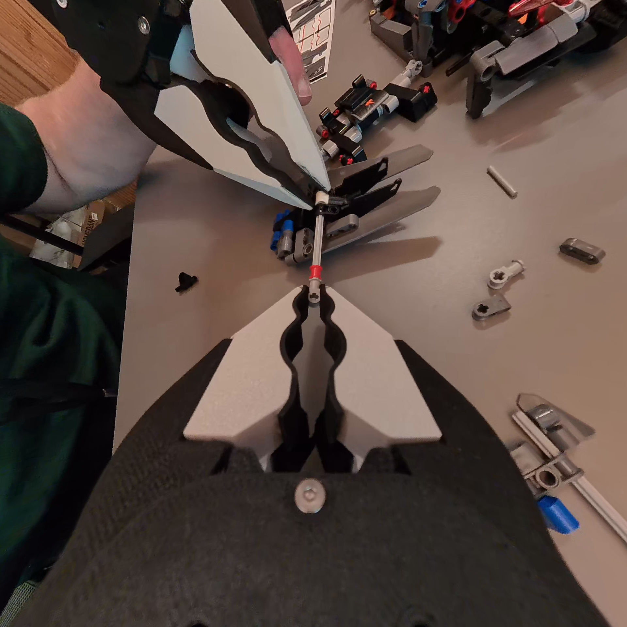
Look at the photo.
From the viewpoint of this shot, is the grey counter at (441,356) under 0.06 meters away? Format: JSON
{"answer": false}
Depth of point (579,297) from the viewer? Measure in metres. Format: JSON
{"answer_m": 0.117}
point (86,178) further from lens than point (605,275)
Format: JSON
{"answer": true}
